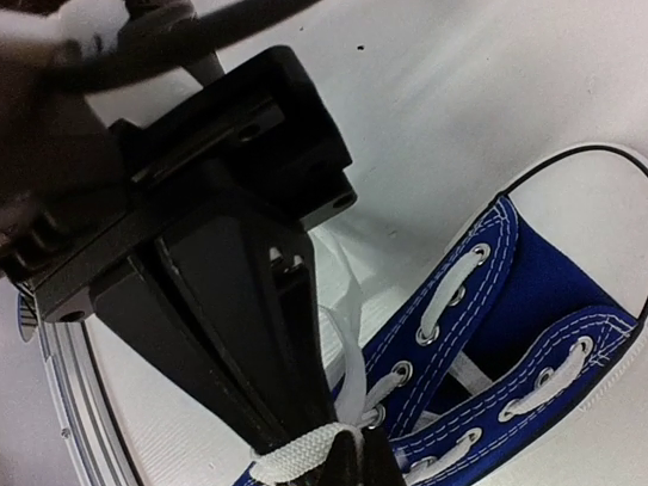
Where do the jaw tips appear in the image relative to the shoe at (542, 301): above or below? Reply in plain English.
The jaw tips appear below the shoe at (542, 301) in the image.

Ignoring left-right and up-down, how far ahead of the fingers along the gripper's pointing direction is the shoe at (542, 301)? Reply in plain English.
Depth-wise, along the approach, the shoe at (542, 301) lies in front of the fingers by 4.5 centimetres.

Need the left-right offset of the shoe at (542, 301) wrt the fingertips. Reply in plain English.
The left/right gap between the gripper fingers and the shoe at (542, 301) measures 5.8 centimetres right.

